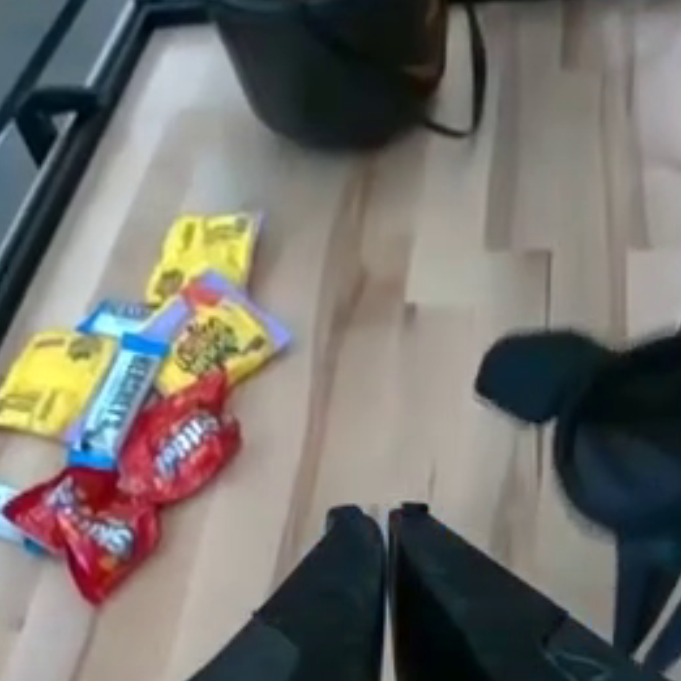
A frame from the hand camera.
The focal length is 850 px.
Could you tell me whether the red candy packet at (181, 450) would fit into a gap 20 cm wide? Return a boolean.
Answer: true
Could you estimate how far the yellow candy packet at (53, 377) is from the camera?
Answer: 53.7 cm
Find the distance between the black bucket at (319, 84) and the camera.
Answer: 55.0 cm
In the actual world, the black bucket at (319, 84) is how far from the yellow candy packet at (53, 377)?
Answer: 25.5 cm
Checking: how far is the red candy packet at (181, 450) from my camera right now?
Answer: 47.9 cm
